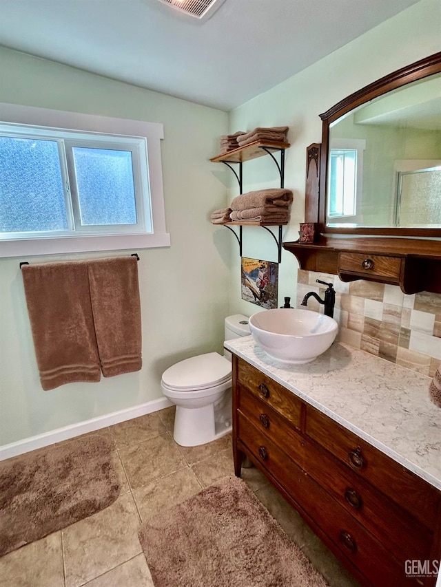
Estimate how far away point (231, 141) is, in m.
1.930
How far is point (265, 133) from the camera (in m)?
1.672
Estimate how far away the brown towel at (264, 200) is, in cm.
173.7
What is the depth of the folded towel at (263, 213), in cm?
175.4
